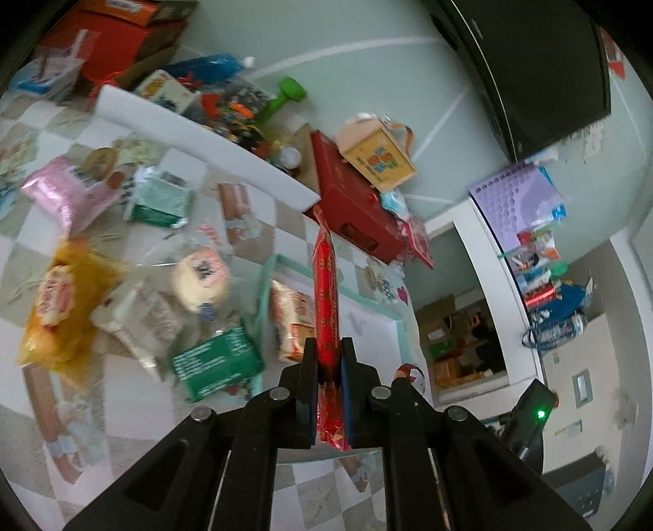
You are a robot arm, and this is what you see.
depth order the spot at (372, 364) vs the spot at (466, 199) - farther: spot at (466, 199)
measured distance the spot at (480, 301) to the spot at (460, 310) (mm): 213
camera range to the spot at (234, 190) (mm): 310
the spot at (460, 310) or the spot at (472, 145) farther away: spot at (460, 310)
